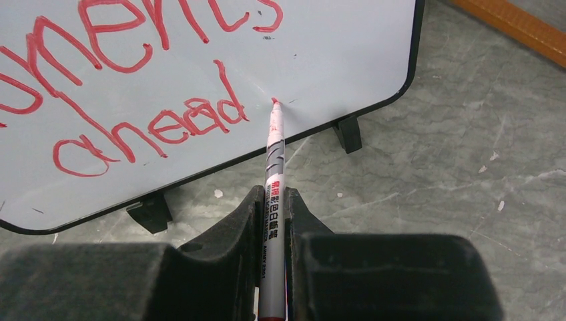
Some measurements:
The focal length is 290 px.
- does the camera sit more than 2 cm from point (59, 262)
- yes
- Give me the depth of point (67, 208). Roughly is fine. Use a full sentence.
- The estimated depth of point (67, 208) from the camera is 20 cm.
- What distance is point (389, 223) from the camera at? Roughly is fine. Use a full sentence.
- Along the camera's viewing axis, point (389, 223) is 23 cm out.
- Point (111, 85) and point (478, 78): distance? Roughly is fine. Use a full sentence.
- The Euclidean distance from point (111, 85) to point (478, 78) measures 27 cm.
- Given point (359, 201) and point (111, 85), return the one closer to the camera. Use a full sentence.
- Of the two, point (359, 201) and point (111, 85), the one nearest the camera is point (111, 85).
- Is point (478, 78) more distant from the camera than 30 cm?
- no
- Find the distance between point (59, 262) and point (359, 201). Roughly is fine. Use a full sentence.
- The distance separating point (59, 262) and point (359, 201) is roughly 22 cm.
